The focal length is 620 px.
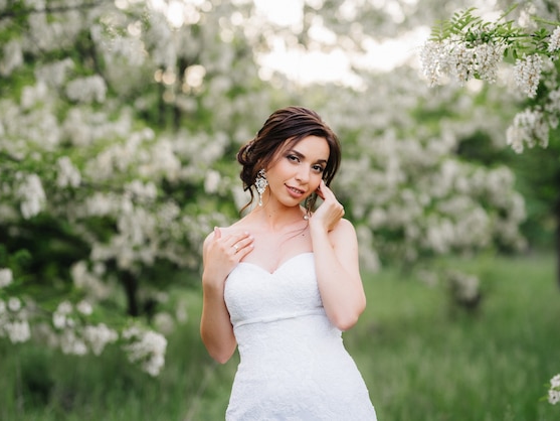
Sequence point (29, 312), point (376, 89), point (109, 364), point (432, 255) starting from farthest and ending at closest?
point (432, 255), point (376, 89), point (109, 364), point (29, 312)

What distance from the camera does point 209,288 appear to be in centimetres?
249

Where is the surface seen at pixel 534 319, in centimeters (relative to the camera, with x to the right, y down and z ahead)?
(380, 163, 923)

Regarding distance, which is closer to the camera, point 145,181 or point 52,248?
point 145,181

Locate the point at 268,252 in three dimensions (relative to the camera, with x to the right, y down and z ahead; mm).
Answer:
(-45, 169, 2514)

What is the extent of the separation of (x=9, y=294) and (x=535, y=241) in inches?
927

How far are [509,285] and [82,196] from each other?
9990 mm

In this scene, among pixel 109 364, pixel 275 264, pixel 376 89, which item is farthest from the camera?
pixel 376 89

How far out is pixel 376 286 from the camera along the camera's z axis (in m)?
15.0

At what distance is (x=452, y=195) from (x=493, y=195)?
0.56 m

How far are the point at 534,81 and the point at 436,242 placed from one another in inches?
227

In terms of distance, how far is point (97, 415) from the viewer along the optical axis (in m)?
5.11

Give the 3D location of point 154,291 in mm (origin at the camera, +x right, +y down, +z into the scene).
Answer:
(-1520, 979, 7520)

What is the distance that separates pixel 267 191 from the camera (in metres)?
2.68

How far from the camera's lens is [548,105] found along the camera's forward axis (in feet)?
11.9

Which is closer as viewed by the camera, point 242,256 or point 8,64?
point 242,256

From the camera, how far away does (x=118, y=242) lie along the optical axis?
6.33 m

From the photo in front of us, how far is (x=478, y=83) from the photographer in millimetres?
11976

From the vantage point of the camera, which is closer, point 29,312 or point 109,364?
point 29,312

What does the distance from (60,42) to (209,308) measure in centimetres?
441

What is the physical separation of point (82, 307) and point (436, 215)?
5239 millimetres

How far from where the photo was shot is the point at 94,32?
4977 mm

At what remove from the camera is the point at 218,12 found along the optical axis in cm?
725
